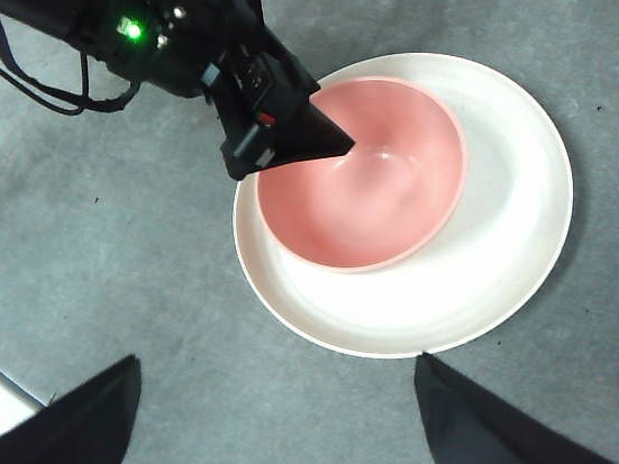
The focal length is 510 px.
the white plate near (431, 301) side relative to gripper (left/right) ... right
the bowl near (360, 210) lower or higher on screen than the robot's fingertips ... higher
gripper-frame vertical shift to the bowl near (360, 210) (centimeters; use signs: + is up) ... -3
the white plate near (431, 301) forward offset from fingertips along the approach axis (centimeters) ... 17
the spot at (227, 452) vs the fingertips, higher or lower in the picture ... lower
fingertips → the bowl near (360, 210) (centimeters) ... 23
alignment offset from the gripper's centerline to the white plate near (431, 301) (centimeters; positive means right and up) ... 9, -7
